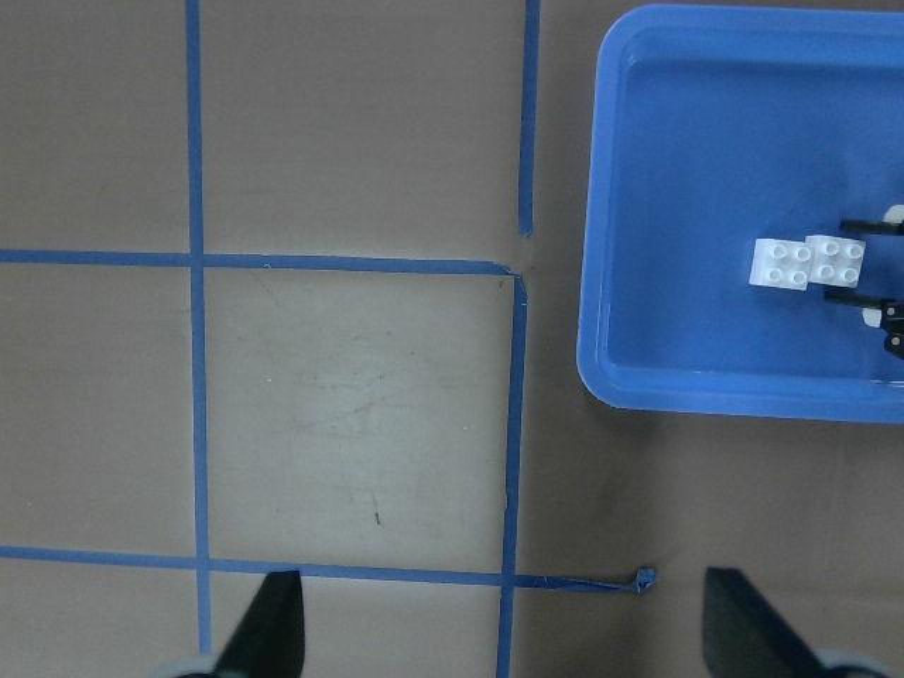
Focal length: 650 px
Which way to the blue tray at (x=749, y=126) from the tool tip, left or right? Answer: right
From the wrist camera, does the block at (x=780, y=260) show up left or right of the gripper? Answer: right
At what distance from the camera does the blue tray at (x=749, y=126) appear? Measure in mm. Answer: about 454 millimeters
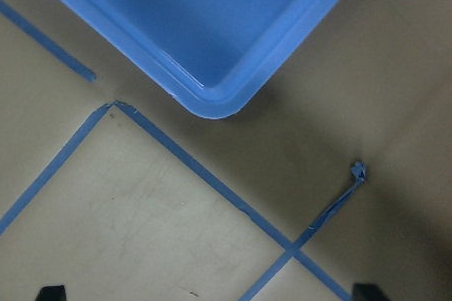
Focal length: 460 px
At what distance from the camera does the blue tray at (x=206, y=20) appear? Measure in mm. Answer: about 436 millimeters
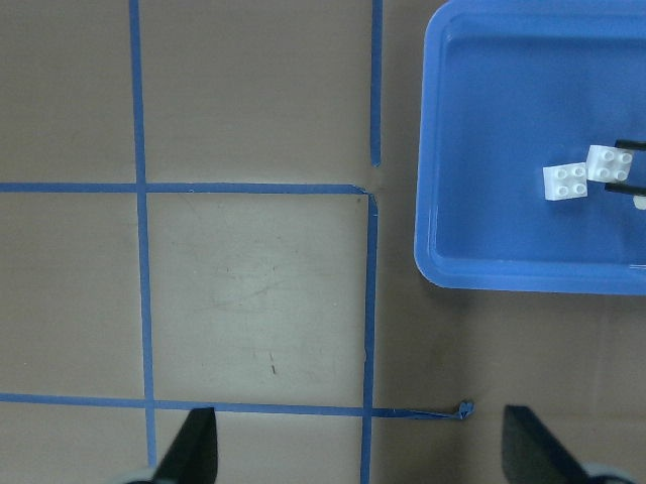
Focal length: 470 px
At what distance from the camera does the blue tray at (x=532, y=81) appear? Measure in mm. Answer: about 451 millimeters
